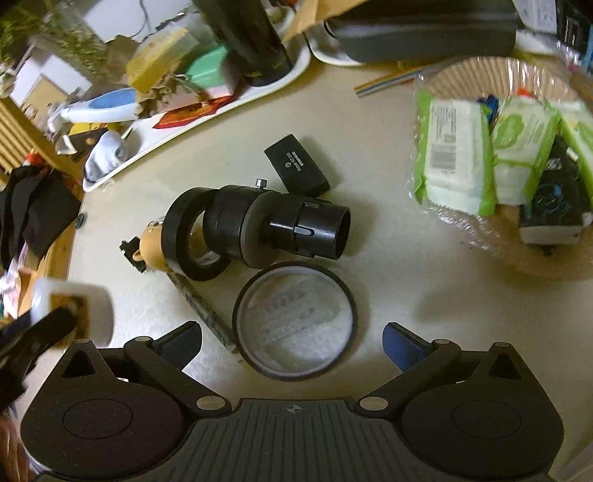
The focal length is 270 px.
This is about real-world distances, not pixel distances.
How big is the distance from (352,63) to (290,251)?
0.218m

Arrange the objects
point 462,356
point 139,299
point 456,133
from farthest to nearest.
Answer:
point 139,299 → point 456,133 → point 462,356

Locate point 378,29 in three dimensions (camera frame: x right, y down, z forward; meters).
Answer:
(0.076, -0.202, 0.175)

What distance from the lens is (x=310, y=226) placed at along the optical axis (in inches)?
7.00

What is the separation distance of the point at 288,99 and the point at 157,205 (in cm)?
19.6

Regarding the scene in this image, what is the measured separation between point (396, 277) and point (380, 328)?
3.7 cm

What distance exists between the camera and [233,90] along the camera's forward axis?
29.2cm

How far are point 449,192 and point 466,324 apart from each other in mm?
88

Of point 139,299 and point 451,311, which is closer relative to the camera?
point 451,311

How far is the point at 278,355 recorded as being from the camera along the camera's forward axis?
0.198 m

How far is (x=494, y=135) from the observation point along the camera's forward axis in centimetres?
15.4

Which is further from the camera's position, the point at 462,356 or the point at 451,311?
the point at 451,311

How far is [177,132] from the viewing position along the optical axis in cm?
30.8

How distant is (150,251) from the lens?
8.52 inches

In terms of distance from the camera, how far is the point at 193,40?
0.243m

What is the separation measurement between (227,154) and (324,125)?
4.26 inches

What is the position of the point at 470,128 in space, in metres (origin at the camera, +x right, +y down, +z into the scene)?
(0.125, -0.091, 0.152)

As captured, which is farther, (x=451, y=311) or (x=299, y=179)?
(x=299, y=179)

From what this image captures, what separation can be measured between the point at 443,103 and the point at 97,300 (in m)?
0.298

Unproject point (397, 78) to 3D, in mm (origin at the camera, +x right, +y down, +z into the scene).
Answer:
(107, -184, 228)

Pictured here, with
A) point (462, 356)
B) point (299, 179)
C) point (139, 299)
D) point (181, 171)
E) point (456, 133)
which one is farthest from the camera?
point (181, 171)

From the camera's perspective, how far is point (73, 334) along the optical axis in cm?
13.2

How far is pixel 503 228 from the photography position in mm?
149
